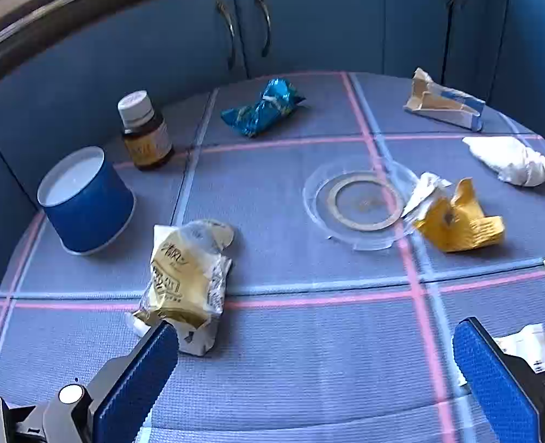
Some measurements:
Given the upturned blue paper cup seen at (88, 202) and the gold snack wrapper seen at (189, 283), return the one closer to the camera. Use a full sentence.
Of the upturned blue paper cup seen at (88, 202) and the gold snack wrapper seen at (189, 283), the camera is closer to the gold snack wrapper.
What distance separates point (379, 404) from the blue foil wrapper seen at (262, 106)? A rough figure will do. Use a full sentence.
The distance of point (379, 404) from the blue foil wrapper seen at (262, 106) is about 27 cm.
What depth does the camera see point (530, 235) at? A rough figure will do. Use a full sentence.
The distance between the lens and point (530, 235) is 20 cm.
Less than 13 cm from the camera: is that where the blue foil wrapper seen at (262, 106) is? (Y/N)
N.
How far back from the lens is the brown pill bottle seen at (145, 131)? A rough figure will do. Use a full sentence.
As far as I can tell, the brown pill bottle seen at (145, 131) is 28 cm from the camera.
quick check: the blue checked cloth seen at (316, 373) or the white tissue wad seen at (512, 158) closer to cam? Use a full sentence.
Comparing the blue checked cloth seen at (316, 373) with the white tissue wad seen at (512, 158), the nearer to the camera is the blue checked cloth.
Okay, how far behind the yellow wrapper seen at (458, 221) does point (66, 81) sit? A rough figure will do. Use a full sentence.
Subtracting the depth of the yellow wrapper seen at (458, 221) from that of point (66, 81) gives 12 cm.
